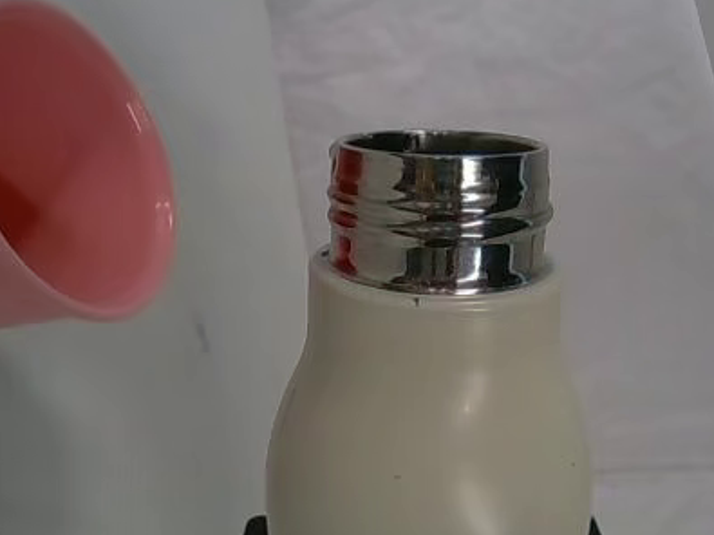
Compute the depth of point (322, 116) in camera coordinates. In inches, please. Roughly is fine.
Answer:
It's 23 inches away.
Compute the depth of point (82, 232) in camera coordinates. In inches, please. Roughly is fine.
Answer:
It's 7 inches away.
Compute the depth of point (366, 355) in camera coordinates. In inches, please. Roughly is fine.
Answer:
It's 5 inches away.
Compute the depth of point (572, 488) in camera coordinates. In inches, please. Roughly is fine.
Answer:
It's 5 inches away.
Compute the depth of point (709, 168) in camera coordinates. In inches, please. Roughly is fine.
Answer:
It's 20 inches away.
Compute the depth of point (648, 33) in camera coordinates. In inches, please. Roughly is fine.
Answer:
It's 21 inches away.
